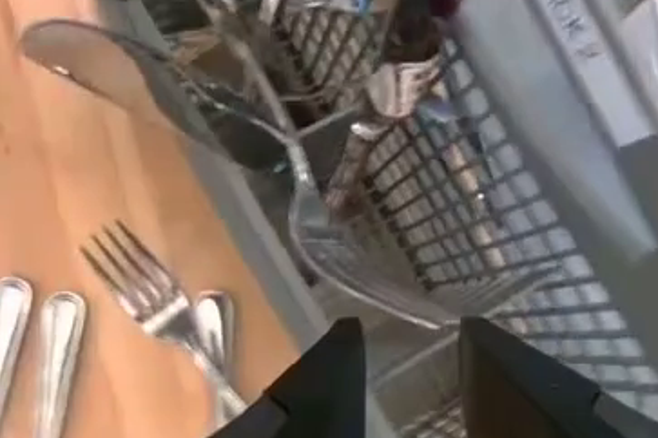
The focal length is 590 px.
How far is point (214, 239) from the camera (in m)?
0.322
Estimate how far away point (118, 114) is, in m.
0.318
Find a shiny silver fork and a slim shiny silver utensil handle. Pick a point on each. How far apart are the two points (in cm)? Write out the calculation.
Shiny silver fork: pixel (144, 285), depth ≈ 31.0 cm
Slim shiny silver utensil handle: pixel (9, 292), depth ≈ 29.2 cm
Difference across the image ≈ 6.1 cm
Depth difference = 31.0 − 29.2 = 1.8 cm
Distance = √(difference across the image² + depth difference²) = √(6.1² + 1.8²) = 6.4 cm
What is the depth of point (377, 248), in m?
0.332
